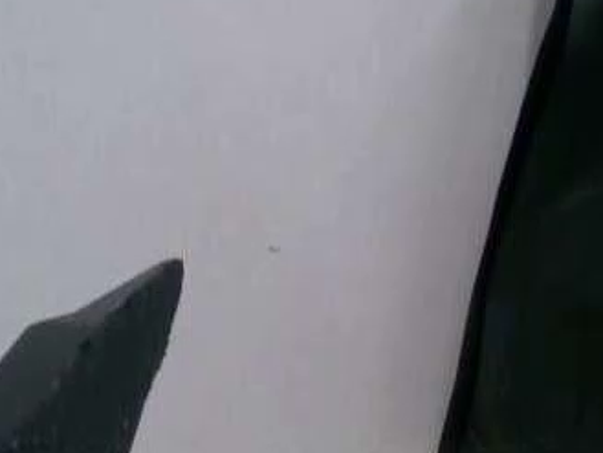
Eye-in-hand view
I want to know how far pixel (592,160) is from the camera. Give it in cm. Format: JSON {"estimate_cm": 35}
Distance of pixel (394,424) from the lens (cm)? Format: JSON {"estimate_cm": 42}
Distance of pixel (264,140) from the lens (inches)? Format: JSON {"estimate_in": 16}
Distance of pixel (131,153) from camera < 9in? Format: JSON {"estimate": false}
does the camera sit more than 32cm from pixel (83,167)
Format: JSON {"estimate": true}
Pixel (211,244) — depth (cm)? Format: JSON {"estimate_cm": 41}
